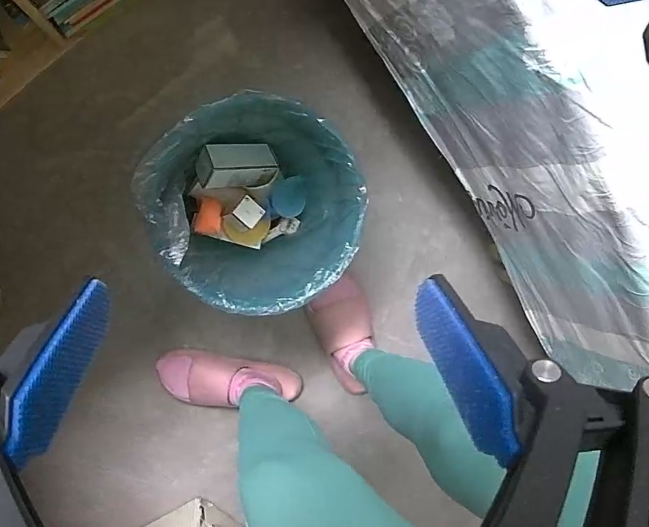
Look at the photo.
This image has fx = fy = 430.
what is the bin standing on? a plain, smooth floor
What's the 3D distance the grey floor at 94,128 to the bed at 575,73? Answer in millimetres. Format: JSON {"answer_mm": 703}
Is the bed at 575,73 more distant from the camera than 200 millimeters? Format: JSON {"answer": true}
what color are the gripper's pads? the gripper's pads are bright blue.
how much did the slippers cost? can't tell from the photo
